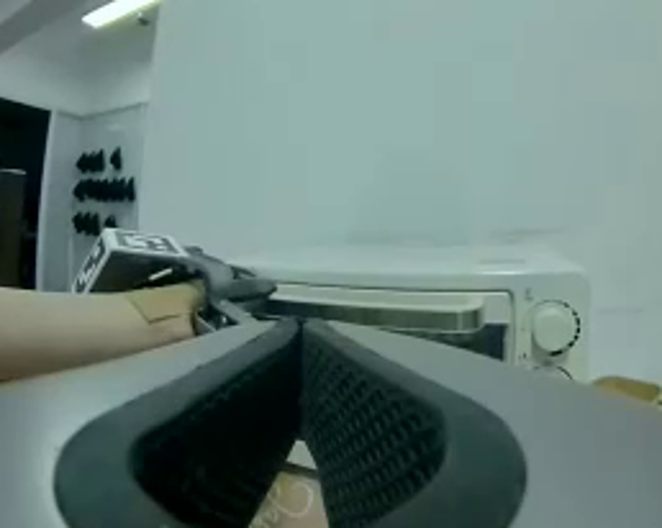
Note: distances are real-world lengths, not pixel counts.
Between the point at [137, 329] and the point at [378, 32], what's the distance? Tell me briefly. Approximately 29.2 inches.
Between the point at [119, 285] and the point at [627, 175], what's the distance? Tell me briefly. Approximately 29.8 inches.
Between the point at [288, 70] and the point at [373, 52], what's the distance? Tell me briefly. Approximately 8.1 inches.
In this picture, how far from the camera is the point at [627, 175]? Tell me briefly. Looks like 22.9 inches.
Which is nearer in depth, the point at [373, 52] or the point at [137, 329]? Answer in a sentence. Pretty sure it's the point at [137, 329].
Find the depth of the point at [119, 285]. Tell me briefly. Close to 11.2 inches.
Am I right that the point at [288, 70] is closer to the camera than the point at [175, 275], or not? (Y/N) N
